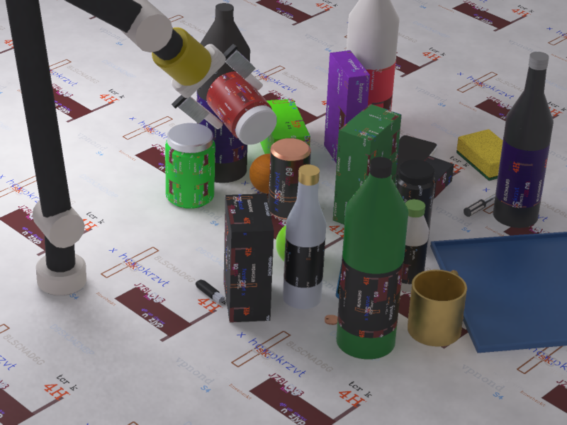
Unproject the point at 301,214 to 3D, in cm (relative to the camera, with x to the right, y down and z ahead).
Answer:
(2.6, 0.3, 218.7)

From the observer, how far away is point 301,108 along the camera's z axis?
109.29 inches

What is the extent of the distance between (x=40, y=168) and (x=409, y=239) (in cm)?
56.1

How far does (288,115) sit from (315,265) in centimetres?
45.9

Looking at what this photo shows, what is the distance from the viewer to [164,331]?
7.259 feet

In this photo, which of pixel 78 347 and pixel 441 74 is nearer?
pixel 78 347

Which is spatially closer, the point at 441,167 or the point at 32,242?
the point at 32,242

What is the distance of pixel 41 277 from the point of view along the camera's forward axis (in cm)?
226.4

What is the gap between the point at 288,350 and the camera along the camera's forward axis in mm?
2186

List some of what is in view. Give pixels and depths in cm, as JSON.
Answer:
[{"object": "box", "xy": [359, 150], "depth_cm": 237.0}, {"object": "bottle", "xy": [372, 265], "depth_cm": 208.2}]

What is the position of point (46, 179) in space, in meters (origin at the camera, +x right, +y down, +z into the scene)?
(-0.344, -0.048, 2.166)

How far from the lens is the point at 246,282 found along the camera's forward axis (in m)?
2.196

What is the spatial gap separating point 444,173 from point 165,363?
0.654 m

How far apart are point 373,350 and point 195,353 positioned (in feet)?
0.848

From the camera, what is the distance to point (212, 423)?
204.9 centimetres

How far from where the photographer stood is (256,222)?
85.33 inches

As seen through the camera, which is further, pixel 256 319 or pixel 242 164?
pixel 242 164

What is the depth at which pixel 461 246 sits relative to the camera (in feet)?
7.937
